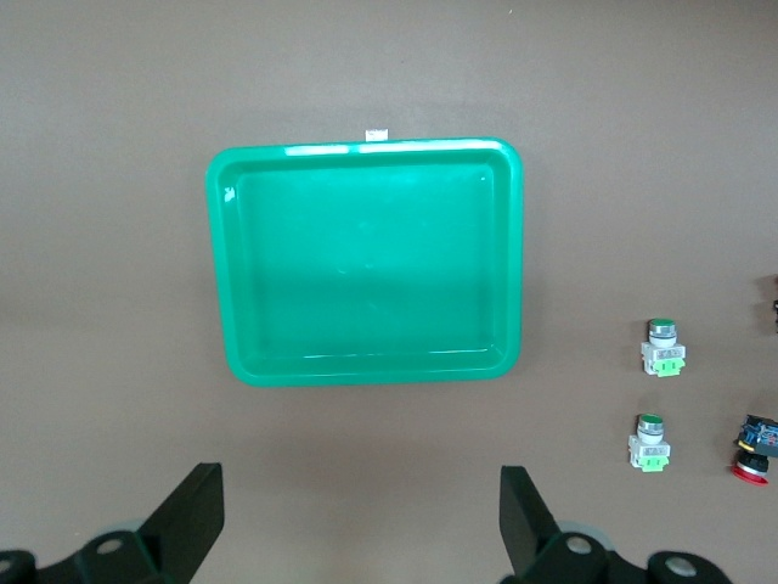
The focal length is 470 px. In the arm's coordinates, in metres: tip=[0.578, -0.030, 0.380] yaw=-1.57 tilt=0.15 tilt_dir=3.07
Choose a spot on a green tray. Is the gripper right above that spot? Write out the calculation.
Green tray: at (368, 256)
Spot straight below the gripper: (387, 270)
Error right in the image ≈ -0.020 m
Error up in the image ≈ 0.017 m
Image right, in the arm's axes = (cos(yaw), sin(yaw)) = (cos(-1.57), sin(-1.57)) = (0.001, -1.000)
Image up, in the arm's axes = (-sin(yaw), cos(yaw)) = (1.000, 0.001)
Move = error right × image right + error up × image up = -0.020 × (0.001, -1.000) + 0.017 × (1.000, 0.001) = (0.017, 0.020) m
Target = tip + move = (0.578, -0.030) + (0.017, 0.020) = (0.595, -0.010) m
Distance to move = √(0.017² + 0.020²) = 0.026 m
Lined up (within 0.02 m)? 0.026 ≥ 0.02, so no
